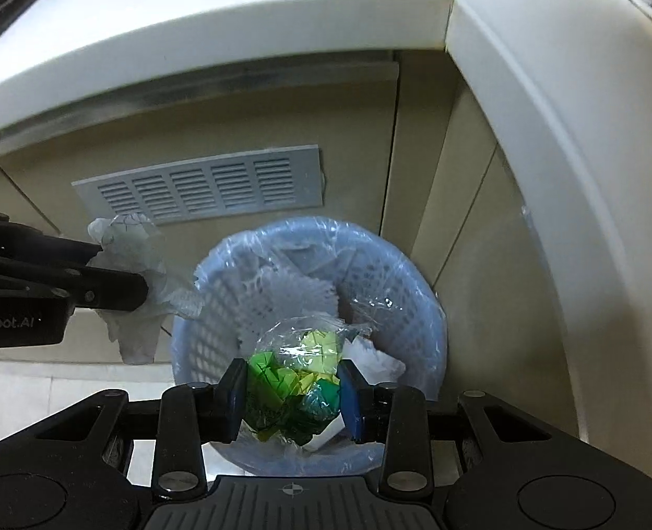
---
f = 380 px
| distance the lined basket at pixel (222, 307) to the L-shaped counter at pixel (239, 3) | 28.1 cm. |
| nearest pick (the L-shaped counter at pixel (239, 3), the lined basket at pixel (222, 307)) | The L-shaped counter. |
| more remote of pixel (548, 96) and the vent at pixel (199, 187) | The vent at pixel (199, 187). |
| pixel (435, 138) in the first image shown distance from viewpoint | 29.6 cm. |
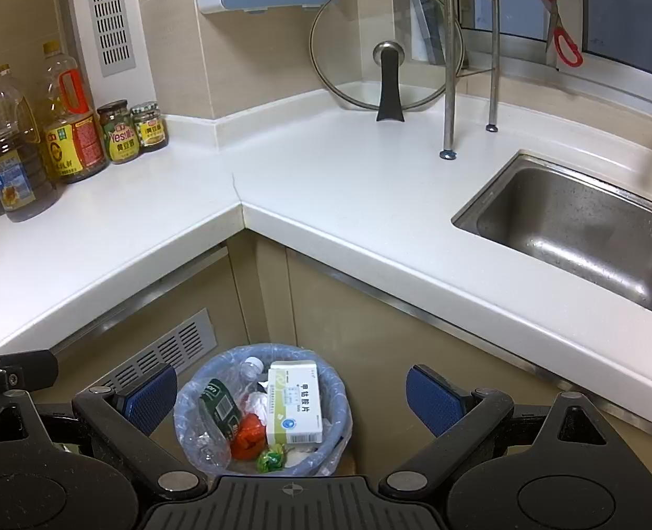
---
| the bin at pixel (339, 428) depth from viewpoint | 52.9 cm. |
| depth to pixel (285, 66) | 73.1 cm. |
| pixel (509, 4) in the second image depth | 65.6 cm. |
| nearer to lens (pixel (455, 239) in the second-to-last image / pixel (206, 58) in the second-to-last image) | Pixel (206, 58) in the second-to-last image. |
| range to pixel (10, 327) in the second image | 32.2 cm. |
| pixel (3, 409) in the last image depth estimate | 6.2 cm. |
